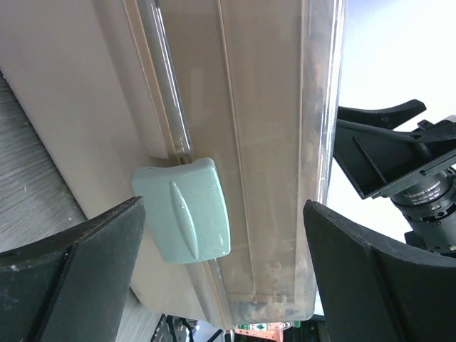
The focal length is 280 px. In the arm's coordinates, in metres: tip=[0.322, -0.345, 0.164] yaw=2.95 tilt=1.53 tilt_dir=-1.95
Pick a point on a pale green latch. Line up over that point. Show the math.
Pale green latch: pixel (182, 208)
Going straight down, the gripper lands: left of the picture
Error right in the picture ≈ 0.023 m
Error up in the picture ≈ 0.008 m
Picture right, in the arm's axes = (cos(yaw), sin(yaw)) = (cos(2.95), sin(2.95)) = (-0.982, 0.190)
Picture up, in the arm's axes = (-sin(yaw), cos(yaw)) = (-0.190, -0.982)
Move = error right · picture right + error up · picture up = 0.023 · (-0.982, 0.190) + 0.008 · (-0.190, -0.982) = (-0.024, -0.003) m
Target = tip + move = (0.322, -0.345) + (-0.024, -0.003) = (0.298, -0.348) m
Length of the move = √((-0.024)² + (-0.003)²) = 0.024 m
Lined up already (within 0.02 m)? 0.024 ≥ 0.02, so no
